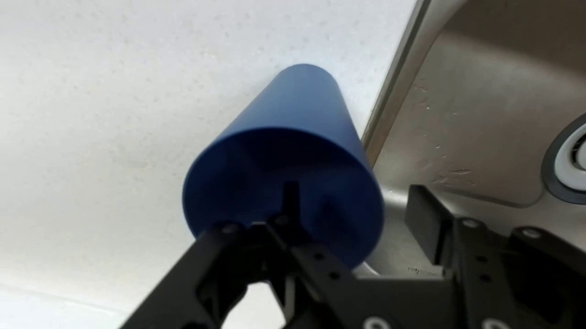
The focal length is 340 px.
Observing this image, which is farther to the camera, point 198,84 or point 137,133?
point 137,133

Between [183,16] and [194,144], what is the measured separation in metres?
0.11

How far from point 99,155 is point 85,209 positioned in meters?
0.08

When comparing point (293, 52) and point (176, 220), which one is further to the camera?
point (176, 220)

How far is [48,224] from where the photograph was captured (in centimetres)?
37.2

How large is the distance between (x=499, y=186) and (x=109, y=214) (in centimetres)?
55.5

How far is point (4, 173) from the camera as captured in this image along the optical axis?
1.111 feet

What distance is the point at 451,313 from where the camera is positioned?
8.3cm

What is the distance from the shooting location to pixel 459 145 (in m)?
0.50

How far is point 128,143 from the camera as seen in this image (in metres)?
0.31

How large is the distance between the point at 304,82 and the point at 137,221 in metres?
0.26

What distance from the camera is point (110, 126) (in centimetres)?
30.4

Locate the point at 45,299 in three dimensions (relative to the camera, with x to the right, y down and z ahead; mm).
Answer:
(-331, 178, 446)

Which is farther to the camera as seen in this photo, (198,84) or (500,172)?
(500,172)

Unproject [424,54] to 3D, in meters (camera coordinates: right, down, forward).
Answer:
(0.105, -0.091, 0.272)

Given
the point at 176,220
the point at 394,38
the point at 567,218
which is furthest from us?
the point at 567,218

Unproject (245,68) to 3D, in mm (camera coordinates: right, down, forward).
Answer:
(-40, -78, 267)

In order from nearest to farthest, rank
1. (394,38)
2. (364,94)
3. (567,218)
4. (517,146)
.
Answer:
(394,38), (364,94), (517,146), (567,218)

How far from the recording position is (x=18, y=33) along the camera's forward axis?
0.27m

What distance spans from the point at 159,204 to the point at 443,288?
31.4cm

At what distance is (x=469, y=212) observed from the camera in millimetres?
563

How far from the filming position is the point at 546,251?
107 mm

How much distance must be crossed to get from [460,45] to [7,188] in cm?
54.1
